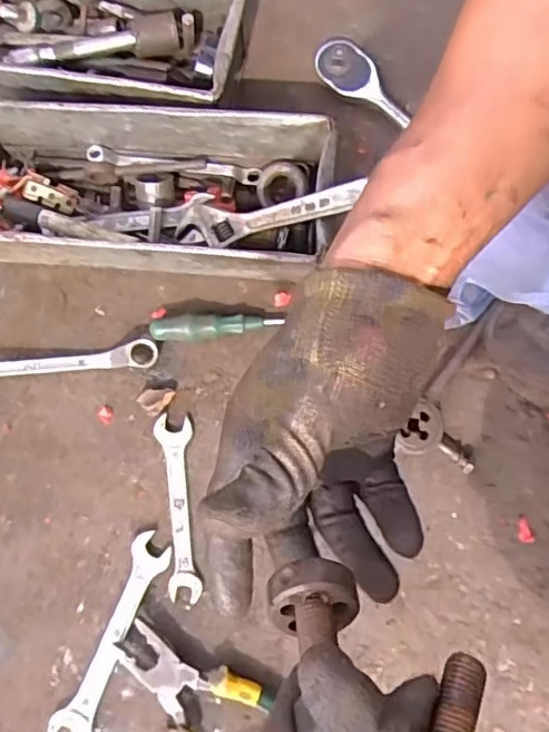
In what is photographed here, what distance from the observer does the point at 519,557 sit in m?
0.542

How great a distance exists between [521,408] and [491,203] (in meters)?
0.307

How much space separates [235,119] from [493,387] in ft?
1.016

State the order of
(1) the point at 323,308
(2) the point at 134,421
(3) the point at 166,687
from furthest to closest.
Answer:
(2) the point at 134,421 > (3) the point at 166,687 > (1) the point at 323,308

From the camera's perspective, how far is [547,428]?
0.557 m

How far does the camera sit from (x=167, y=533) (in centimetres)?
55.0

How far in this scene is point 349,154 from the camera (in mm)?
596

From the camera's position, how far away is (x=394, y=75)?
598mm

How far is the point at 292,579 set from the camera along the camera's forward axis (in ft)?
0.871

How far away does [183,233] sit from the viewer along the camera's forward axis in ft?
1.762

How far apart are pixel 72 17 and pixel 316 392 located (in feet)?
1.631

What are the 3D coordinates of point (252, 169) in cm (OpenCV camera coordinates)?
(-2.0, -17.5, 57.0)

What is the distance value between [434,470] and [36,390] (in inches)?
13.78

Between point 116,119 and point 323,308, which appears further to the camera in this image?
point 116,119

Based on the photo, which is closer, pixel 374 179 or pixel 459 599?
pixel 374 179

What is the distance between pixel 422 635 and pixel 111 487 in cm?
28.1

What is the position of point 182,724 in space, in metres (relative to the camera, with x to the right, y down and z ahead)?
(-0.071, 0.273, 0.511)

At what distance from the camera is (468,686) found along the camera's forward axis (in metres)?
0.249

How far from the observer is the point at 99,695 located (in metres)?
0.529

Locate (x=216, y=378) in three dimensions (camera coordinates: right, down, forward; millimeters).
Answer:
(-51, 10, 569)

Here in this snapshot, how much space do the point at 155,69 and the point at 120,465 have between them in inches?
13.54

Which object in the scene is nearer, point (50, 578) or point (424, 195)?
point (424, 195)

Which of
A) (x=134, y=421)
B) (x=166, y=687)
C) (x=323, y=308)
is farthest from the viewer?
(x=134, y=421)
